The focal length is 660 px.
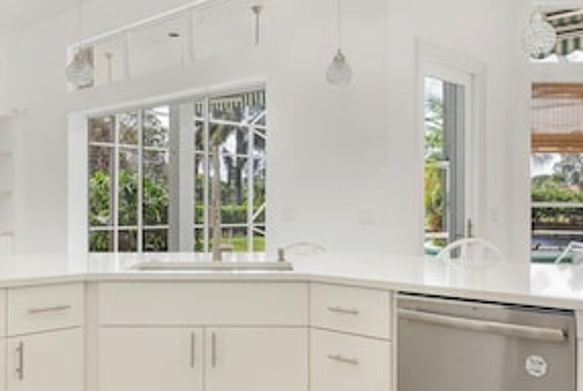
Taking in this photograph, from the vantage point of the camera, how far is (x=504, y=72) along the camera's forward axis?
5905mm

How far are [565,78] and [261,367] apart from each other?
16.4 feet

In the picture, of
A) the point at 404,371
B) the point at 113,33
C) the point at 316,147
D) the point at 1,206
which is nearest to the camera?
the point at 404,371

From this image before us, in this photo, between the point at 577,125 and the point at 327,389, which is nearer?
the point at 327,389

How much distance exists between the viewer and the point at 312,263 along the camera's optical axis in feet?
9.46

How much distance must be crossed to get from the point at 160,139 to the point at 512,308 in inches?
190

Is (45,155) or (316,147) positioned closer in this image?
(316,147)

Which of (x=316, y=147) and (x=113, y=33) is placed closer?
(x=316, y=147)

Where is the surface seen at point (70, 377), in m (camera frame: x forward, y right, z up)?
(2.54, -0.86, -0.71)

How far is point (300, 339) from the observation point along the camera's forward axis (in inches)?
102

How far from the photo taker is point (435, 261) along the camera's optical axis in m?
2.92

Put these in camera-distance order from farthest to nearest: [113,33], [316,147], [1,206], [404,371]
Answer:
[1,206], [113,33], [316,147], [404,371]

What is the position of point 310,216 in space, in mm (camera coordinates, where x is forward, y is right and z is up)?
(4631, 137, -152)

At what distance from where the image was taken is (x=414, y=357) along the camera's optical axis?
7.33ft

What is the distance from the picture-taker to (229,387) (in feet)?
8.45

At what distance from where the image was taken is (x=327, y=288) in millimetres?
2523

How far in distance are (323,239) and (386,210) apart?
0.49 meters

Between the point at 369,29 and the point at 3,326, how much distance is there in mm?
3127

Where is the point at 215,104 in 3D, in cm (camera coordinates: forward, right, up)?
(567, -66, 78)

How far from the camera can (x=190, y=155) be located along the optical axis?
6.09 metres

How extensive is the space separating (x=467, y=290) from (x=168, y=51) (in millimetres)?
4257

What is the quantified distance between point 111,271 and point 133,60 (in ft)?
12.7

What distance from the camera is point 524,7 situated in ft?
20.4
